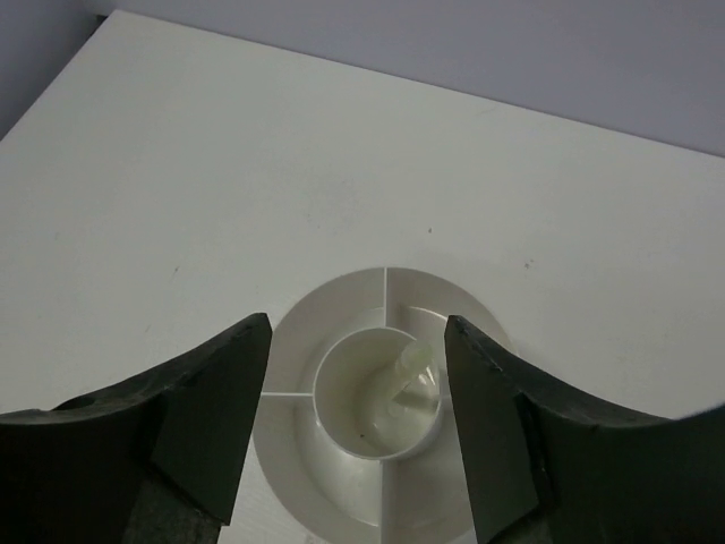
the organiser cup near [383, 272] z-depth:
25.8 cm.
lens-to-spot at pixel [30, 452] distance:
4.9 cm.
the spot at pixel [522, 482] depth (from camera):
7.2 cm.
more distant: the spot at pixel [23, 92] or the spot at pixel [701, 249]:
The spot at pixel [23, 92].
d(the spot at pixel [701, 249], the organiser cup near [383, 272]):
24.8 cm.
the spot at pixel [254, 364] z distance from camera:
13.3 cm.
